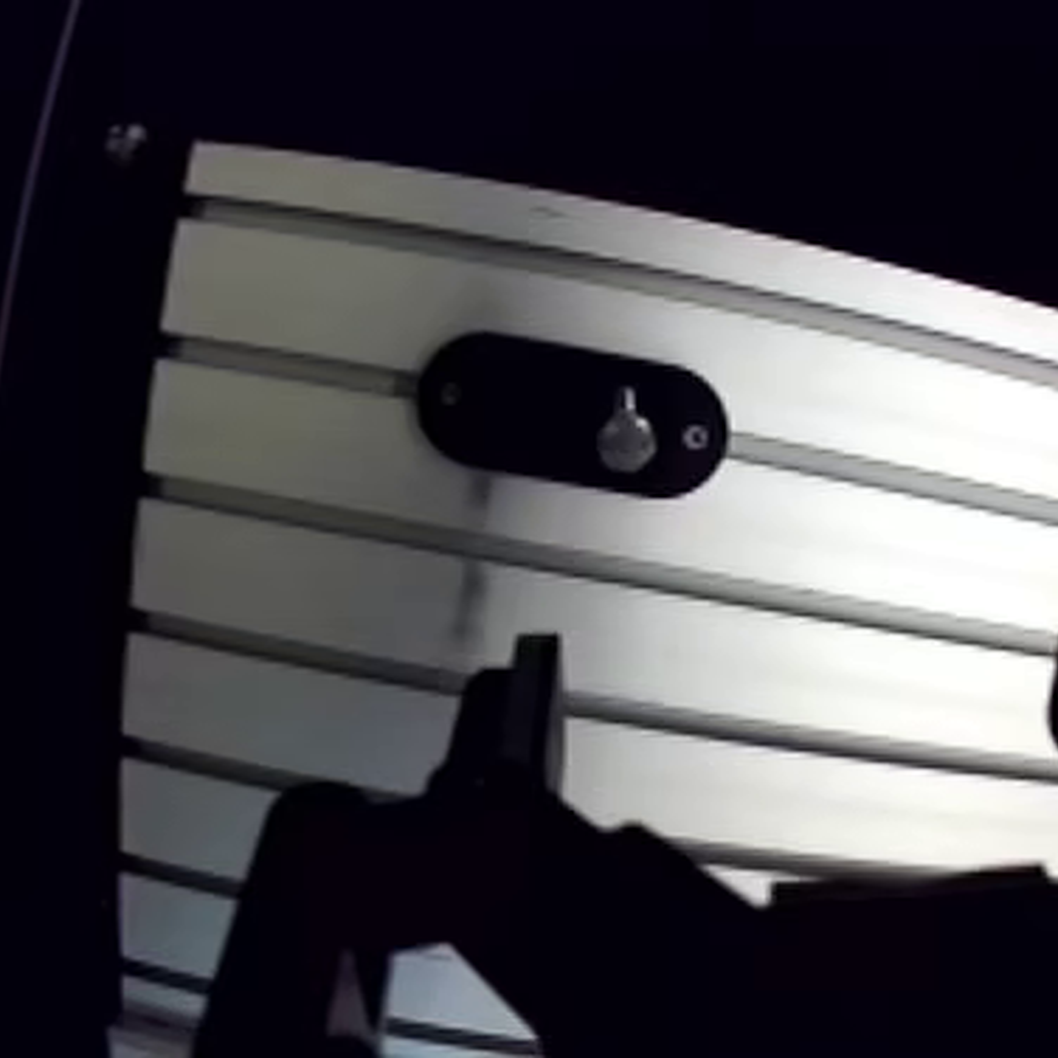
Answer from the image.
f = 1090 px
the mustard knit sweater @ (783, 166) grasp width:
Not in this picture
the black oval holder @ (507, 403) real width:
4 centimeters
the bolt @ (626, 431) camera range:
31 centimeters
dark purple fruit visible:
NO
